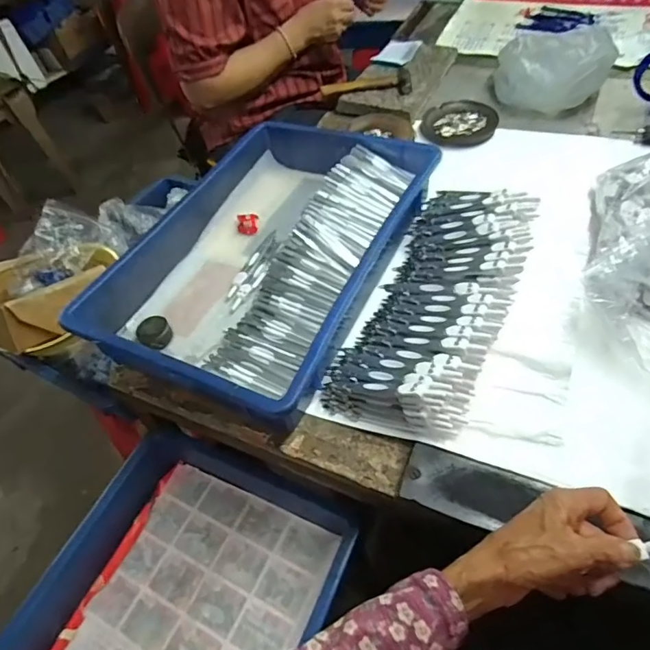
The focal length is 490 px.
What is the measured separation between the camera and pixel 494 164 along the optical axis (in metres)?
0.929

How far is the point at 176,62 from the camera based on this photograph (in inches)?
36.82

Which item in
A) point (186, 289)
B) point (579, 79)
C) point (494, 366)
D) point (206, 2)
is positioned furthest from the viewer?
point (206, 2)

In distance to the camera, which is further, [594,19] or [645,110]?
[594,19]

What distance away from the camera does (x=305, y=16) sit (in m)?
0.983

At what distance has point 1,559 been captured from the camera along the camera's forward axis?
115.7cm

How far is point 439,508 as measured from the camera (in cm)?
40.6

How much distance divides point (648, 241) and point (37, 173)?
2.351 m

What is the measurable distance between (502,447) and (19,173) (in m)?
2.328

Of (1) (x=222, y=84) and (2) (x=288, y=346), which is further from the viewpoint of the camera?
(1) (x=222, y=84)

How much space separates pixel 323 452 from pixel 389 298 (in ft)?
0.631

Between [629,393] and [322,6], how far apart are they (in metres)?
0.917

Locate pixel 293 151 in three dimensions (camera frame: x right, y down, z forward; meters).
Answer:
(-0.051, -0.277, 0.772)

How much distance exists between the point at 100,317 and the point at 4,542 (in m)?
0.973

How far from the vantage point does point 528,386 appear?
1.576 ft

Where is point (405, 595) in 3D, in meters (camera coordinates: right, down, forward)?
(0.053, 0.176, 0.316)

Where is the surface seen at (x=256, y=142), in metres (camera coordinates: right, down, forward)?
(-0.105, -0.281, 0.748)

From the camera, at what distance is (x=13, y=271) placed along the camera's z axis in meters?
0.700

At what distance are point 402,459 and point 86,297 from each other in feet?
1.250

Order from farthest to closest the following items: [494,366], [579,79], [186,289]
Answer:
[579,79]
[186,289]
[494,366]

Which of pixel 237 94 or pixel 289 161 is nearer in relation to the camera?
pixel 289 161

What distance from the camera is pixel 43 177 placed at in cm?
214.0

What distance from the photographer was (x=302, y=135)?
2.475ft
